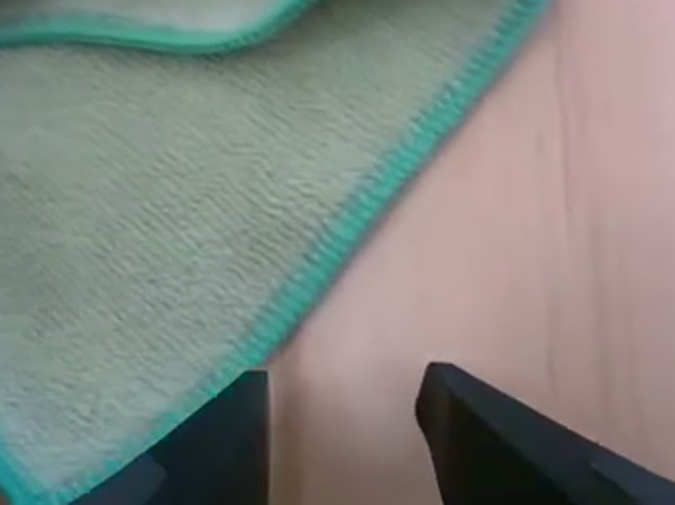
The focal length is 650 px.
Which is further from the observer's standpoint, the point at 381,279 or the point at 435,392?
the point at 381,279

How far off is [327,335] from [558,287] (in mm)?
43

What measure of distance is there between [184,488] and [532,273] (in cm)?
8.1

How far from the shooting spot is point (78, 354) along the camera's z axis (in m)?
0.121

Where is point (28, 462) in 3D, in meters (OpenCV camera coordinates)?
(-0.059, 0.040, 0.116)

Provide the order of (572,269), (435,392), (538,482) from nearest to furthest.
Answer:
(538,482), (435,392), (572,269)

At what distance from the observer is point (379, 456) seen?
0.376ft

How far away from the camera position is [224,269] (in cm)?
12.3

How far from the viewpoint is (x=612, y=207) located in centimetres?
12.5

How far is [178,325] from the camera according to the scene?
12.1cm

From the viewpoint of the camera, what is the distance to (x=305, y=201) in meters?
0.125

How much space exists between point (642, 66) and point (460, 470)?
0.091 metres

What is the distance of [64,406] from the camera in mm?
119

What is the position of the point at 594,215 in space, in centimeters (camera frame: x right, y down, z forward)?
(4.8, -0.7, 12.5)

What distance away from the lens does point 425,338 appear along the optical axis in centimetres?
12.0

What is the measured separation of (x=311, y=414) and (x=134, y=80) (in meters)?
0.079

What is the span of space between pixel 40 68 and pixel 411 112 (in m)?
0.082

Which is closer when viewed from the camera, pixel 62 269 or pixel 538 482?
pixel 538 482

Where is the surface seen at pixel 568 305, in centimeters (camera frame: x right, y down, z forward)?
(4.2, 1.0, 12.1)

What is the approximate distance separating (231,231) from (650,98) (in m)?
0.085

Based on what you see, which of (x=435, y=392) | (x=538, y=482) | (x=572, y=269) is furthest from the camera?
(x=572, y=269)

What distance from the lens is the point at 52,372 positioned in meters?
0.120

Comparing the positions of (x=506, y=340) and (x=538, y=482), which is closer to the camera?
(x=538, y=482)
